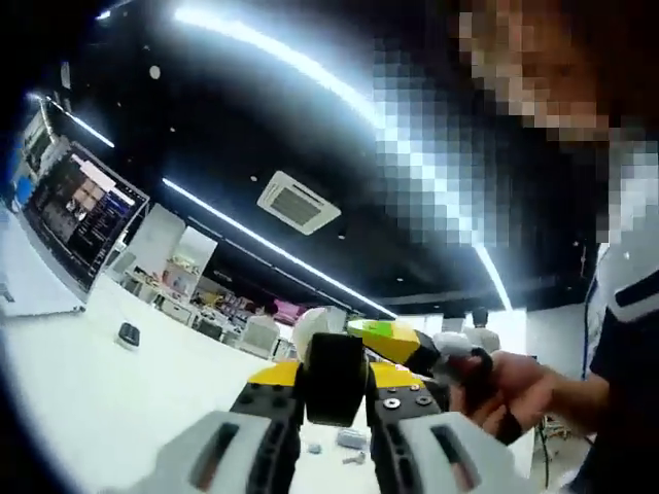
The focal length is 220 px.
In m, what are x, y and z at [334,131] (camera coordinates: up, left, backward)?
(1.207, -0.003, -1.768)

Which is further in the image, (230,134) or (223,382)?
(230,134)

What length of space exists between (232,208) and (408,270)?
3.221m

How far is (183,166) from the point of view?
2.659 metres

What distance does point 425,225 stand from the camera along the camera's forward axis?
2.539 meters

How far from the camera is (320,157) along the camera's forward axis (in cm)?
209.9

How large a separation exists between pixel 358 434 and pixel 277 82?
88.10 inches

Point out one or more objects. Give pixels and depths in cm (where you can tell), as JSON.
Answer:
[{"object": "monitor", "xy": [77, 212]}, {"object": "black earbud case", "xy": [336, 371], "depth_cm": 9.0}, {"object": "white table", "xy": [93, 402]}]

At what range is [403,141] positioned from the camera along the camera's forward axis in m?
1.675

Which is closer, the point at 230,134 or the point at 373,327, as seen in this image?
the point at 373,327

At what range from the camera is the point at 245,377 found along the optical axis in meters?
0.485

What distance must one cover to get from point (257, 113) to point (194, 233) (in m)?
2.756

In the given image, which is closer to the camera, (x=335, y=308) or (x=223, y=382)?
(x=223, y=382)

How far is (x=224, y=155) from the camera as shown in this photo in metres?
2.339

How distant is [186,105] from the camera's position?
1.648m

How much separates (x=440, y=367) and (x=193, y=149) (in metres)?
3.448

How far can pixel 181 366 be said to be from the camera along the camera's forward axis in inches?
12.06

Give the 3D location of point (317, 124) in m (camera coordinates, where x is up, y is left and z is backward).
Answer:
(1.275, 0.151, -1.734)
